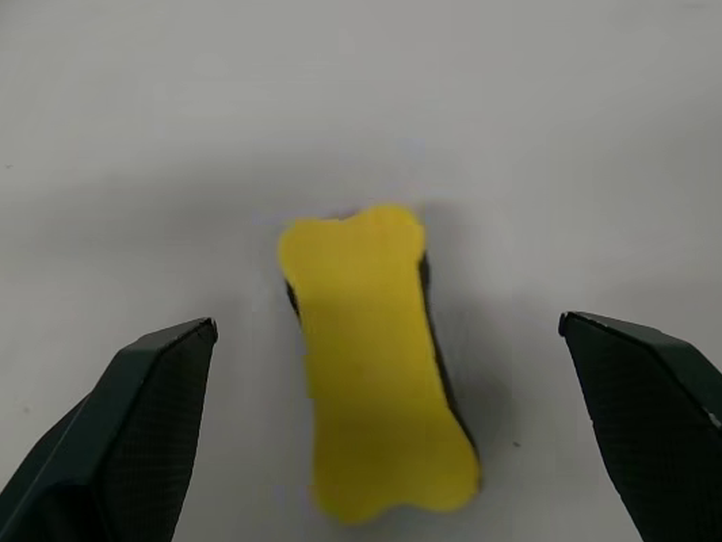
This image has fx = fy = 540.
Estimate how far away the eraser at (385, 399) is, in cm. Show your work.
Actual size: about 6.1 cm
Opposite edges: (358, 213), (401, 506)
Apparent size = sqrt((401 - 358)^2 + (506 - 213)^2) = 296 px
Depth = focal length * actual size / apparent size = 540 * 6.1 / 296 = 11.1 cm
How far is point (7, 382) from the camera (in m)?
0.136
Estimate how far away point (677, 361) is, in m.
0.073
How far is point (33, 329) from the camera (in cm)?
14.0
